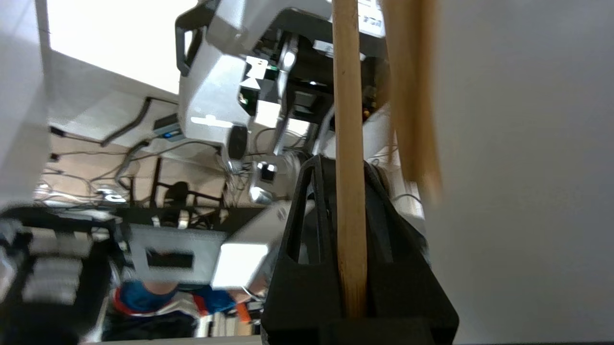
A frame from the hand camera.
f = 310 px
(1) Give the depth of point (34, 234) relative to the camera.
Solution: Depth: 12.0 in.
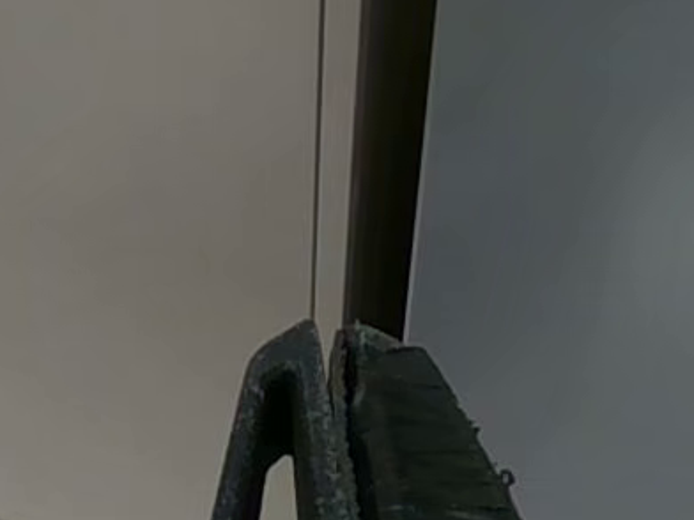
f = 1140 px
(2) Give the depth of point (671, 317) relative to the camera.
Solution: Depth: 21.7 in.
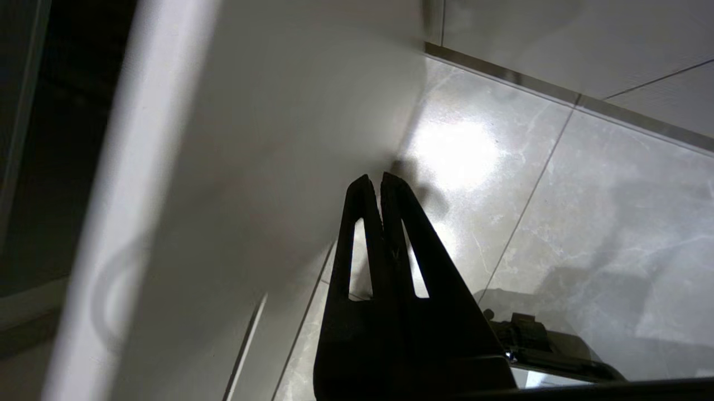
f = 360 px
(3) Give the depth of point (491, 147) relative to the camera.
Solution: Depth: 32.6 in.
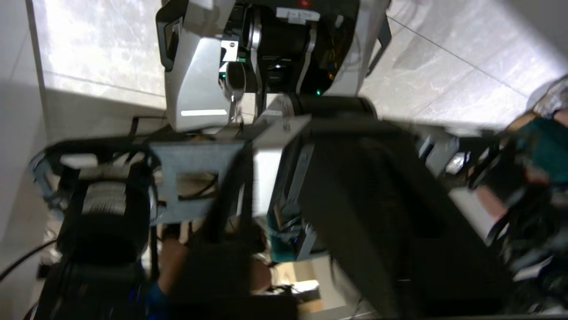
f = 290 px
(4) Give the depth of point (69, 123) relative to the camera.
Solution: Depth: 41.7 in.
